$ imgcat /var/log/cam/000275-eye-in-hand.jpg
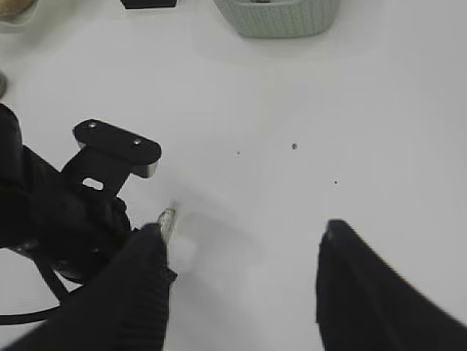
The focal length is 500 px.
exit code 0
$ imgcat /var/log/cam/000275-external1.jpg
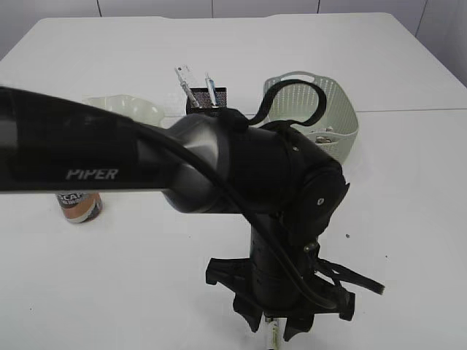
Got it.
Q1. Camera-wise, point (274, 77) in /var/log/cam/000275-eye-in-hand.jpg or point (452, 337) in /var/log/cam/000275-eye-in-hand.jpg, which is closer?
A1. point (452, 337) in /var/log/cam/000275-eye-in-hand.jpg

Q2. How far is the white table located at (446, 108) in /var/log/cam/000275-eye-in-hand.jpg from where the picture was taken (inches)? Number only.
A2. 19.6

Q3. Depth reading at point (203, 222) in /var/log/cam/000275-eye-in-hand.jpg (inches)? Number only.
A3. 20.5

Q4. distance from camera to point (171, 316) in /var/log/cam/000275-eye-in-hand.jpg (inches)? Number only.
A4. 19.4

